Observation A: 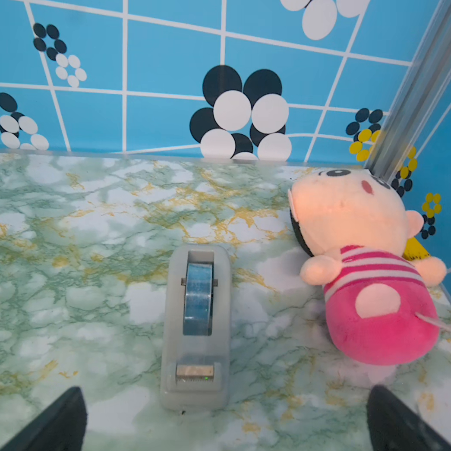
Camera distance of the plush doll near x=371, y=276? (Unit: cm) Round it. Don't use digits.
Twenty-three centimetres.
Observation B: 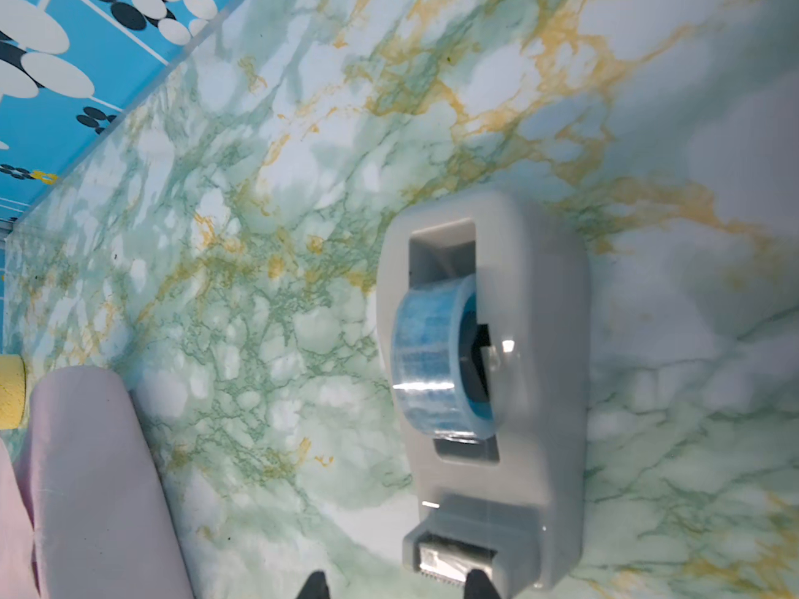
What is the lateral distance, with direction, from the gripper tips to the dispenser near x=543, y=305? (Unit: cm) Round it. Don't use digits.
Four centimetres right.
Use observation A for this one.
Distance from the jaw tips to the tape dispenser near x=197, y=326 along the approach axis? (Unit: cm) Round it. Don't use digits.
Eleven centimetres.
